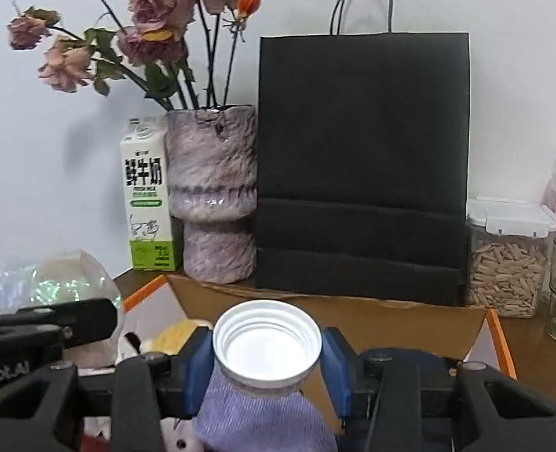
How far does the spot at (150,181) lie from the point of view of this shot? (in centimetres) Approx. 62.2 cm
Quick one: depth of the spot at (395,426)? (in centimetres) Approx. 6.7 cm
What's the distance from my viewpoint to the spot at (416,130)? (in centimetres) Approx. 45.5 cm
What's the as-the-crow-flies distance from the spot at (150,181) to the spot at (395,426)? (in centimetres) Approx. 60.3 cm
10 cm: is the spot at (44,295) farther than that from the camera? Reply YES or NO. YES
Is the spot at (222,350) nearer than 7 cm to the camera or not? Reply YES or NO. NO
